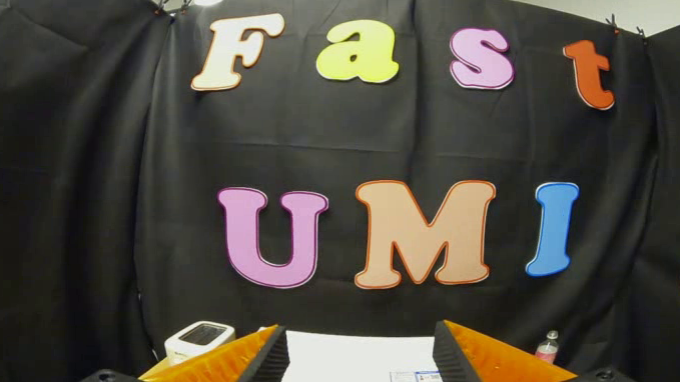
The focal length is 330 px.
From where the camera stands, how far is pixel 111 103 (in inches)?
29.50

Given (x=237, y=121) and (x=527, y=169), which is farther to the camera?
(x=237, y=121)

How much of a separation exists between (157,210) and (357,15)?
90.0 cm

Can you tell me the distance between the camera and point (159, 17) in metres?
0.886

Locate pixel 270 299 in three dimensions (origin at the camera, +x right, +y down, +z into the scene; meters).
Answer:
(-0.187, 0.332, 0.803)

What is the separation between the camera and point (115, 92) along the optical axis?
2.483ft

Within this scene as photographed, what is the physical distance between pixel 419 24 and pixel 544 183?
0.628m

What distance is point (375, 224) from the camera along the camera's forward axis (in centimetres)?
76.3

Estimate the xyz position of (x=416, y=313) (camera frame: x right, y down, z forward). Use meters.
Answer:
(0.194, 0.364, 0.760)

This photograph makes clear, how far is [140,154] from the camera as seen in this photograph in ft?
2.884

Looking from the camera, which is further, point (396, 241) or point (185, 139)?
point (185, 139)

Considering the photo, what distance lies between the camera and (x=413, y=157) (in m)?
0.771

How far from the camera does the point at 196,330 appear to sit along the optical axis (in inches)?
27.80

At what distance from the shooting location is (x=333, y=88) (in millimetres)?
815

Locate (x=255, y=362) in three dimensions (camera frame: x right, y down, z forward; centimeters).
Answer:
(-3.4, 7.7, 10.7)

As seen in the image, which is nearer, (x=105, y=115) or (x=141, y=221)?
(x=105, y=115)

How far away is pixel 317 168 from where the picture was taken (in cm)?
80.0

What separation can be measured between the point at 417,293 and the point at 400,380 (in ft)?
1.131

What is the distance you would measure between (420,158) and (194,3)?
3.576ft

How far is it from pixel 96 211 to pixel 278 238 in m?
0.543

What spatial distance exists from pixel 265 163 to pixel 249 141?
0.087m
